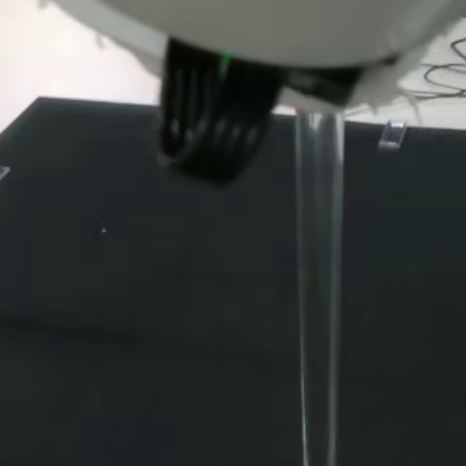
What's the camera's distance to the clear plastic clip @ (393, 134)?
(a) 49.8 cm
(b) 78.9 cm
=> (b) 78.9 cm
